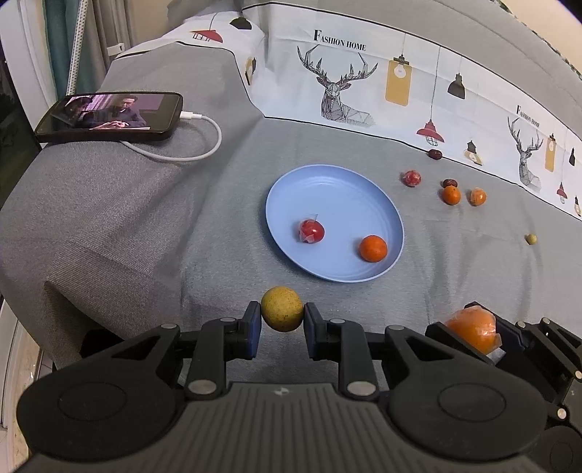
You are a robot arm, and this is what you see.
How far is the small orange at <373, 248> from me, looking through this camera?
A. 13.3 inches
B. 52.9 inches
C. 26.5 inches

A

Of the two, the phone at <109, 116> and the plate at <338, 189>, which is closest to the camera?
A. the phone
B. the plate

A

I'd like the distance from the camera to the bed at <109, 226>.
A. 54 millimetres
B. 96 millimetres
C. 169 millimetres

C

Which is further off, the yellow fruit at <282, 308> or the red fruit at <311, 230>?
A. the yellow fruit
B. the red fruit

B

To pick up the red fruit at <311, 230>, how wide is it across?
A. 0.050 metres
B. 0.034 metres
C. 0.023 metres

B

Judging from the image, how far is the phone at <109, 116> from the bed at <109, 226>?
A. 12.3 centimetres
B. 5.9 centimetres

A

